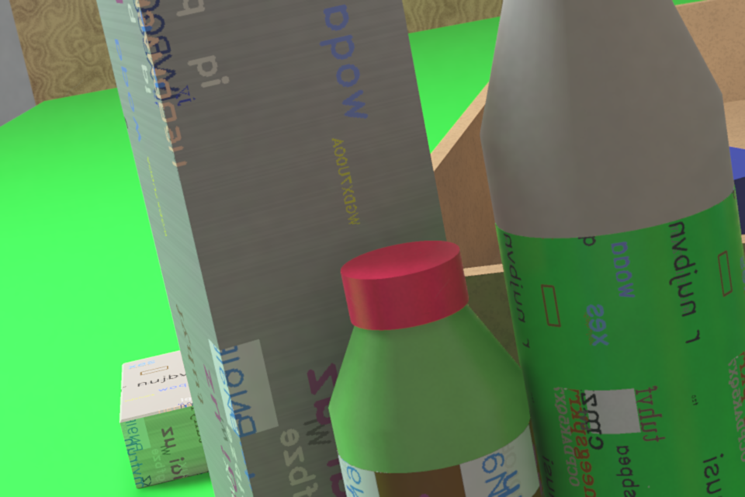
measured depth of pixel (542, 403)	0.363 m
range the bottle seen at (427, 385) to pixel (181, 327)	0.113 m
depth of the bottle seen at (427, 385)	0.344 m
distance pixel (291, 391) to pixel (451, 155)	0.306 m
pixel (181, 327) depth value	0.432 m
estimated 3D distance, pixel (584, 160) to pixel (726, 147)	0.041 m
